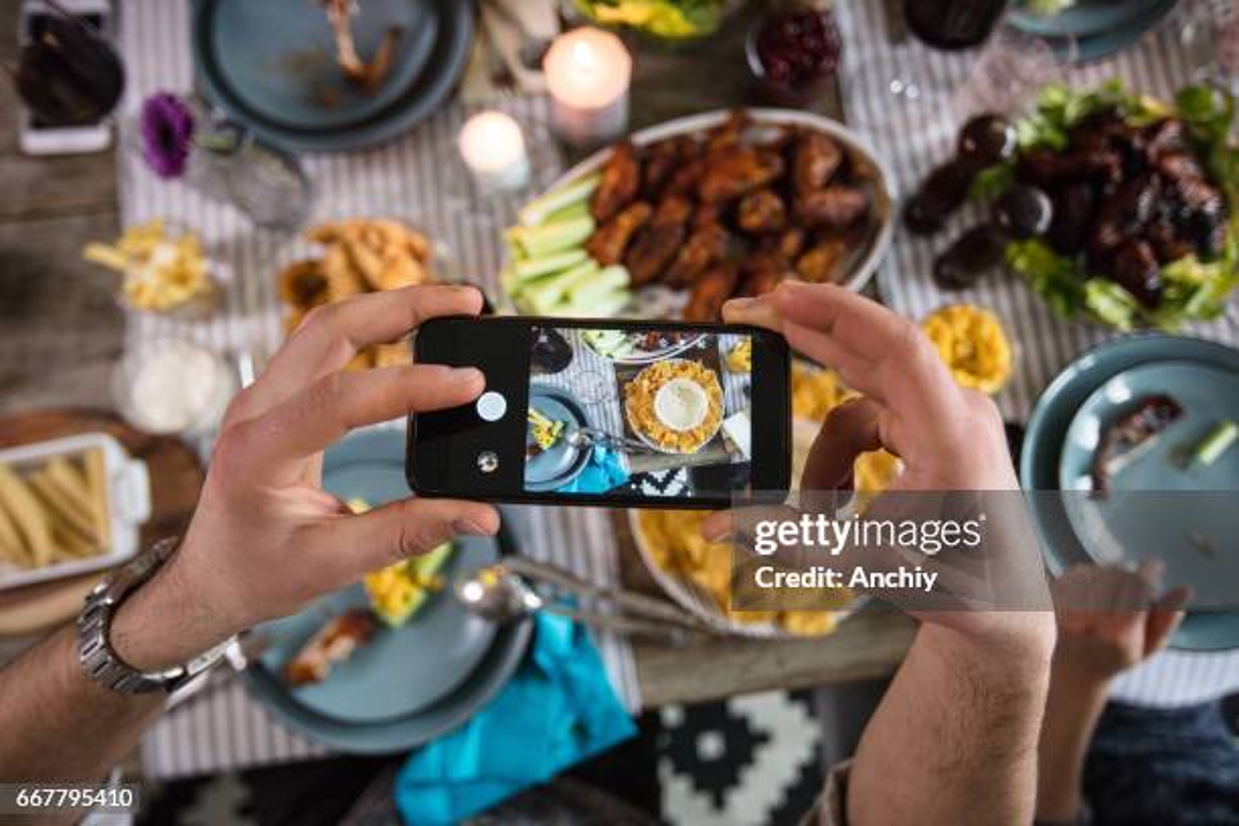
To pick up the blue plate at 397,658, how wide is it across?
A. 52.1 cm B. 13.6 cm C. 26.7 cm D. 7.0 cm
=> C
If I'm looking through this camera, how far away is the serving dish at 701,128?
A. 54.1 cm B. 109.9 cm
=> B
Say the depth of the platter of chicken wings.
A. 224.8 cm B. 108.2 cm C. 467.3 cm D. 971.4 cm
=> B
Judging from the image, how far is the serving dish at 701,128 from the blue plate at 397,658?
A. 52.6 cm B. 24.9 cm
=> A
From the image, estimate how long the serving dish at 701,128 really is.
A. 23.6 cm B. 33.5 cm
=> B
